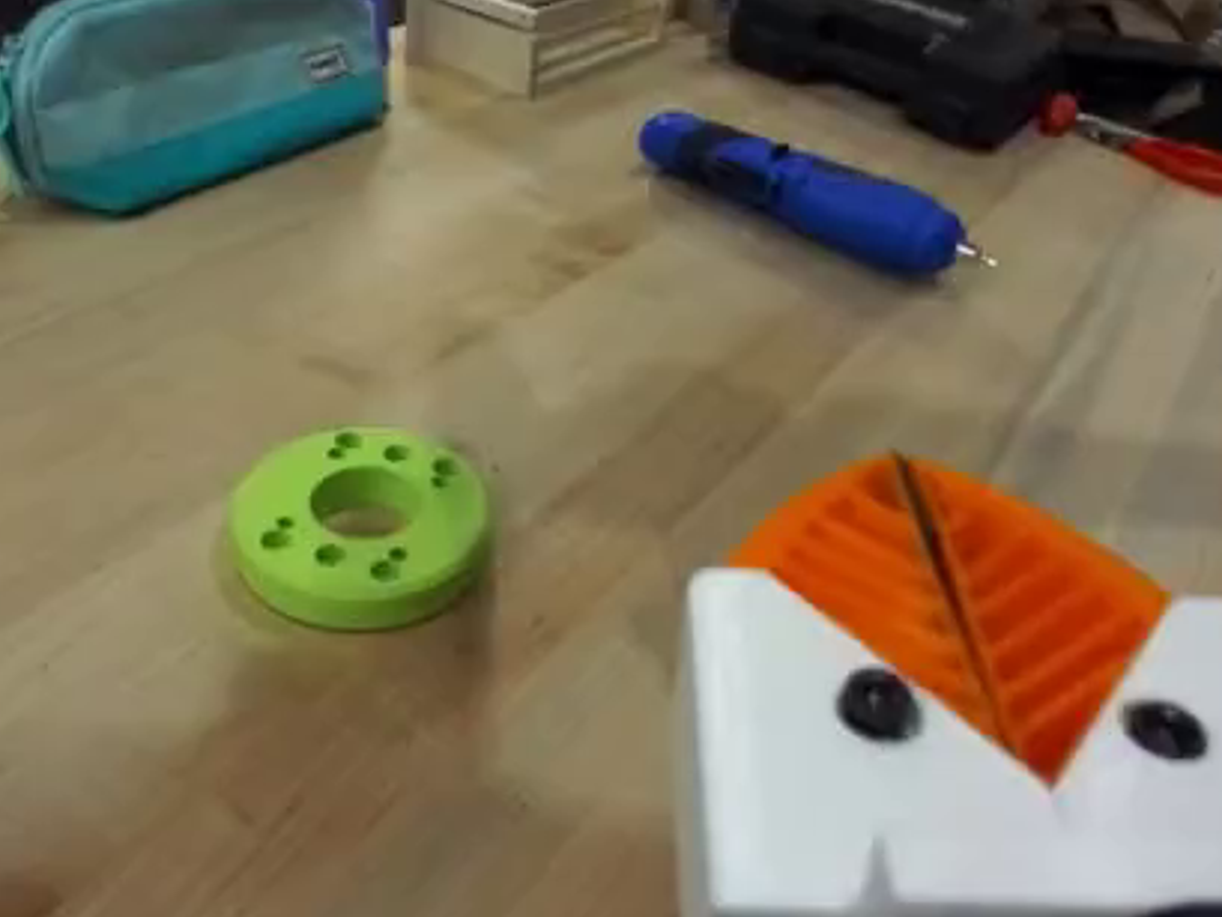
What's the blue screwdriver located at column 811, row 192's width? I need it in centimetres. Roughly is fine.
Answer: I'd say 4 centimetres.
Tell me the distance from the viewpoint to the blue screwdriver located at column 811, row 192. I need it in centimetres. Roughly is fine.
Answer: Roughly 63 centimetres from the viewpoint.
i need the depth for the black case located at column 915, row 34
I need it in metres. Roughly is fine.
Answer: 0.81 metres from the camera.
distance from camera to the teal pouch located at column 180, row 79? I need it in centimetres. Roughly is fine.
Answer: It's roughly 57 centimetres from the lens.
